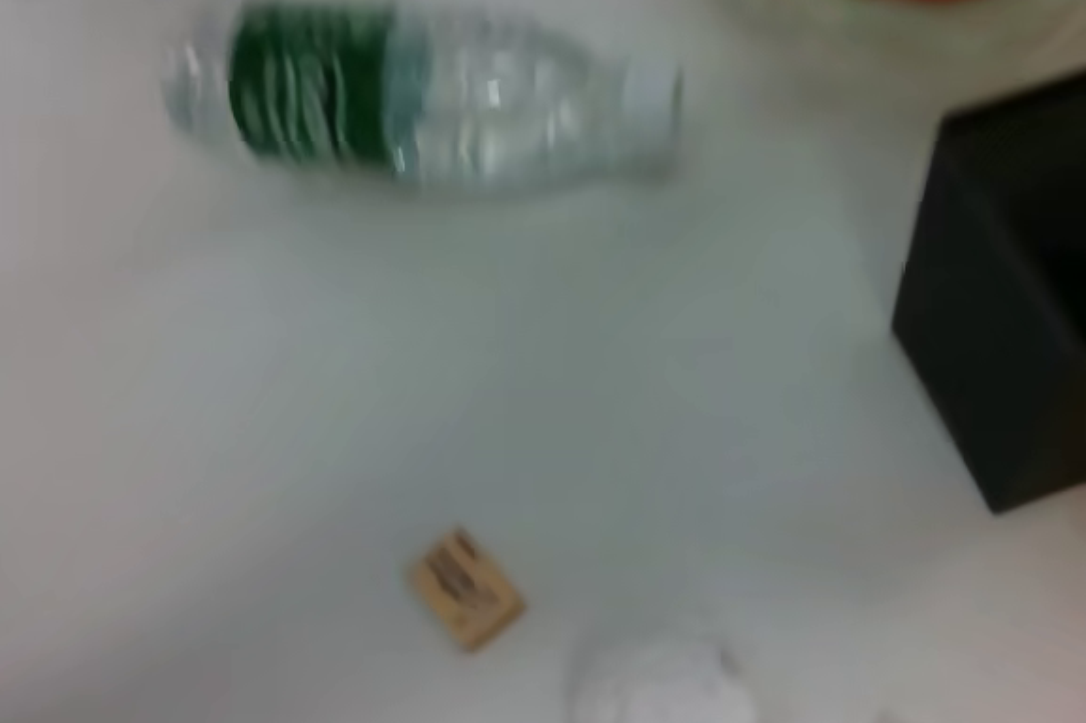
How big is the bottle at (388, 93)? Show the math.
Real span ≈ 19.8 cm
Endpoints: (165, 71), (680, 123)
Span in pixels = √((680 − 165)² + (123 − 71)²) = 518 px
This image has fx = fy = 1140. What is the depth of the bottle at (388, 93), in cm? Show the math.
Depth = focal length × real span / span in pixels = 1140 × 19.8 / 518 = 43.6 cm
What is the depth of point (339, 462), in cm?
37.9
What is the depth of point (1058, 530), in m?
0.34
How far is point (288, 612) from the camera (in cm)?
35.5
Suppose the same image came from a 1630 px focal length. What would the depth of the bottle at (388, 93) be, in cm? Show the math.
Depth = focal length × real span / span in pixels = 1630 × 19.8 / 518 = 62.3 cm
